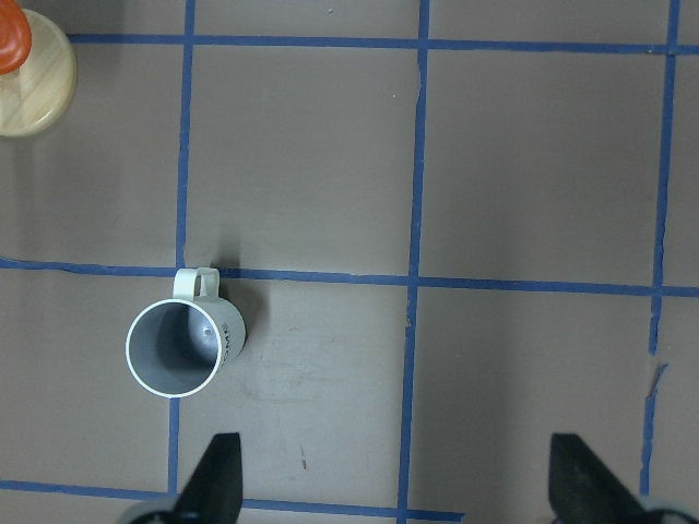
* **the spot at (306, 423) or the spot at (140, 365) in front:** the spot at (140, 365)
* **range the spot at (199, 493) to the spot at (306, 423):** 42.7 centimetres
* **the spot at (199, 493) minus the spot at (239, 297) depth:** -41.2 centimetres
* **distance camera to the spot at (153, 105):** 52.3 centimetres
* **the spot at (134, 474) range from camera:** 53.5 centimetres
